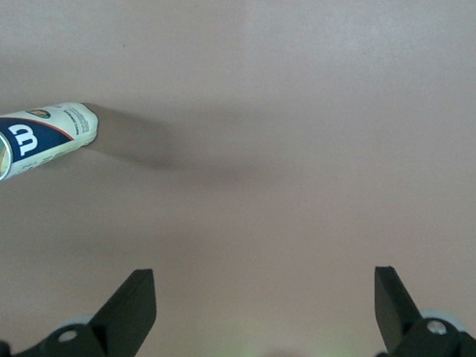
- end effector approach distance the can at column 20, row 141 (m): 0.273
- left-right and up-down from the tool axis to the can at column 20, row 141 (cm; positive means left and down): 29.9, -2.5
